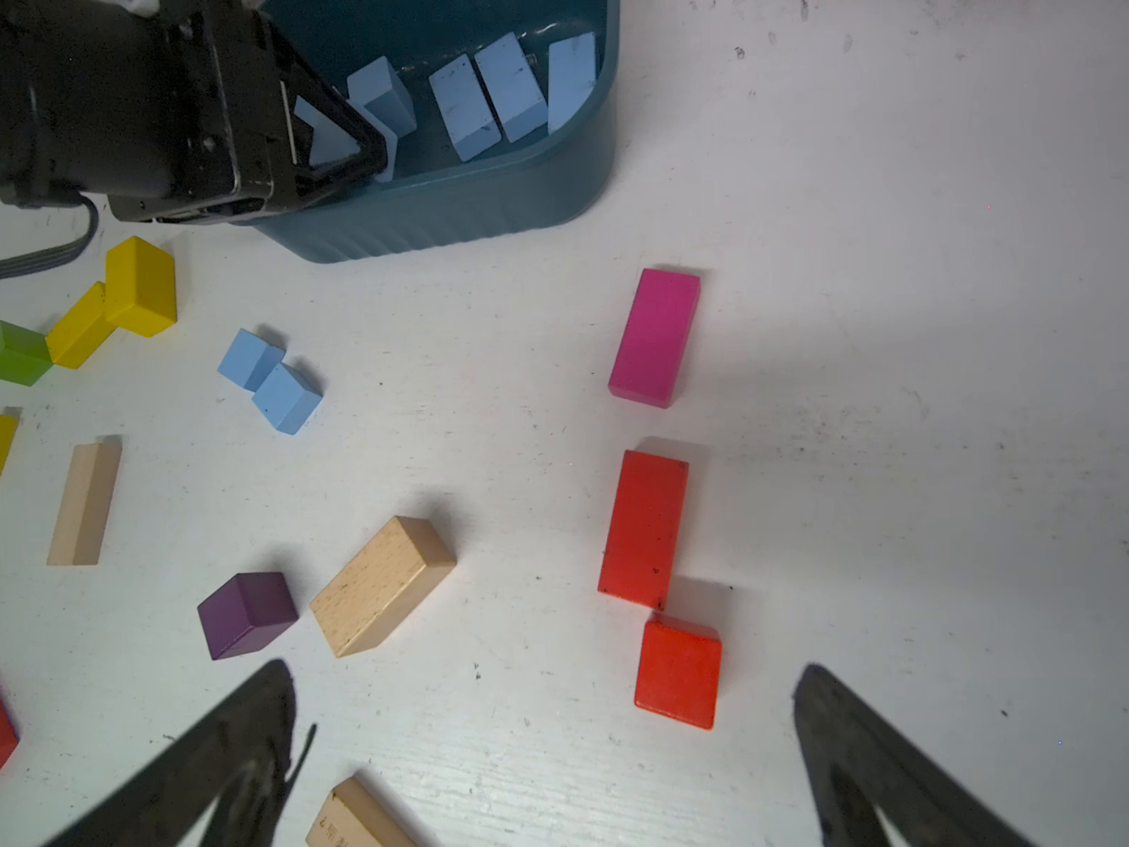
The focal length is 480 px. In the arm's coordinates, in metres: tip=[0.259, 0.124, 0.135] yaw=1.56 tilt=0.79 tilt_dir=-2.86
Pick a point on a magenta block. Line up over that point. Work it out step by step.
Magenta block: pixel (644, 375)
Spot straight below the gripper: (628, 625)
Offset right in the picture ≈ 0.014 m
Offset up in the picture ≈ 0.105 m
Picture right, in the arm's axes = (cos(yaw), sin(yaw)) = (cos(1.56), sin(1.56)) = (0.011, 1.000)
Picture up, in the arm's axes = (-sin(yaw), cos(yaw)) = (-1.000, 0.011)
Move = offset right × picture right + offset up × picture up = 0.014 × (0.011, 1.000) + 0.105 × (-1.000, 0.011) = (-0.105, 0.015) m
Target = tip + move = (0.259, 0.124) + (-0.105, 0.015) = (0.154, 0.139) m
Length of the move = √((-0.105)² + 0.015²) = 0.106 m
Lined up before the move (within 0.02 m)? 0.106 ≥ 0.02, so no
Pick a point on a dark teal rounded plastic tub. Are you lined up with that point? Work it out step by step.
Dark teal rounded plastic tub: pixel (531, 183)
Spot straight below the gripper: (628, 625)
Offset right in the picture ≈ -0.033 m
Offset up in the picture ≈ 0.192 m
Picture right, in the arm's axes = (cos(yaw), sin(yaw)) = (cos(1.56), sin(1.56)) = (0.011, 1.000)
Picture up, in the arm's axes = (-sin(yaw), cos(yaw)) = (-1.000, 0.011)
Move = offset right × picture right + offset up × picture up = -0.033 × (0.011, 1.000) + 0.192 × (-1.000, 0.011) = (-0.192, -0.031) m
Target = tip + move = (0.259, 0.124) + (-0.192, -0.031) = (0.067, 0.093) m
Length of the move = √((-0.192)² + (-0.031)²) = 0.194 m
Lined up (within 0.02 m)? 0.194 ≥ 0.02, so no
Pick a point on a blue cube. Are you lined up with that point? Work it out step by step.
Blue cube: pixel (286, 398)
Spot straight below the gripper: (628, 625)
Offset right in the picture ≈ -0.194 m
Offset up in the picture ≈ 0.113 m
Picture right, in the arm's axes = (cos(yaw), sin(yaw)) = (cos(1.56), sin(1.56)) = (0.011, 1.000)
Picture up, in the arm's axes = (-sin(yaw), cos(yaw)) = (-1.000, 0.011)
Move = offset right × picture right + offset up × picture up = -0.194 × (0.011, 1.000) + 0.113 × (-1.000, 0.011) = (-0.115, -0.193) m
Target = tip + move = (0.259, 0.124) + (-0.115, -0.193) = (0.144, -0.069) m
Length of the move = √((-0.115)² + (-0.193)²) = 0.225 m
Lined up (within 0.02 m)? 0.225 ≥ 0.02, so no
